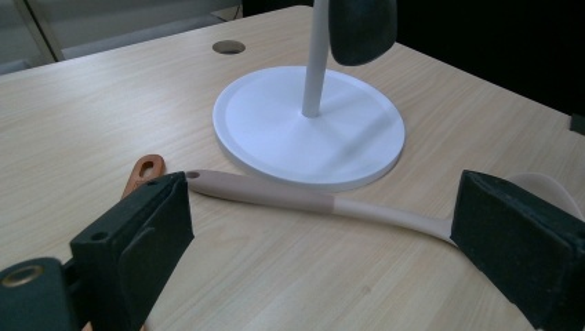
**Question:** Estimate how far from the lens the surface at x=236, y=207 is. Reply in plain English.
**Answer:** About 0.249 meters from the camera.

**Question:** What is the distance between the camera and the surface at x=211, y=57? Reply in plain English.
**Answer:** Close to 0.426 meters.

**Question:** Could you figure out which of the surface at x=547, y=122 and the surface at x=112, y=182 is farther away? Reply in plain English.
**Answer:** The more distant is the surface at x=547, y=122.

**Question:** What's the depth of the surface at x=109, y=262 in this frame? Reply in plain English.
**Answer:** Approximately 0.059 meters.

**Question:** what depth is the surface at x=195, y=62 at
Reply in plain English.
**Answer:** The camera is 0.411 meters from the surface at x=195, y=62.

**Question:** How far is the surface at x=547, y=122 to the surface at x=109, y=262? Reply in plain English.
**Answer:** 0.488 meters or so.

